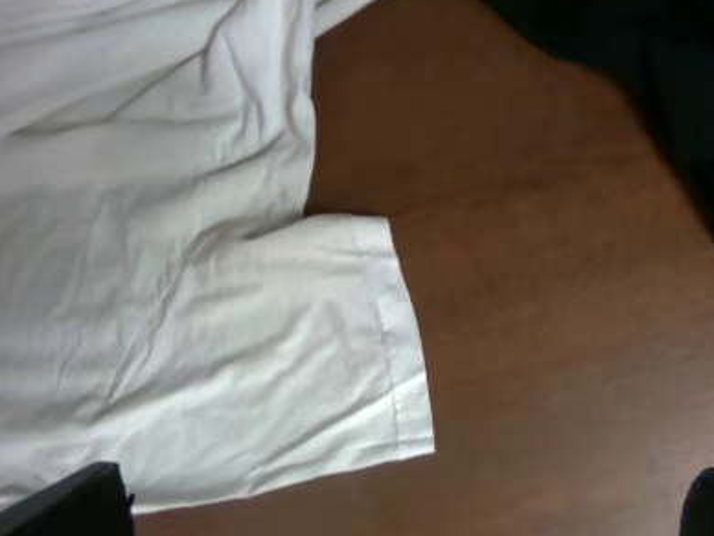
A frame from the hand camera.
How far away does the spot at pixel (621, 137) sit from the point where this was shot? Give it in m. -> Somewhere near 0.357 m.
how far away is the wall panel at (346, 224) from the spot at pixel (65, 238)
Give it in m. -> I can't see the wall panel here.
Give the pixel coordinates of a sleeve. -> (319, 354)
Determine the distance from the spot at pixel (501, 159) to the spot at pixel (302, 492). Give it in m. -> It comes to 0.235 m.
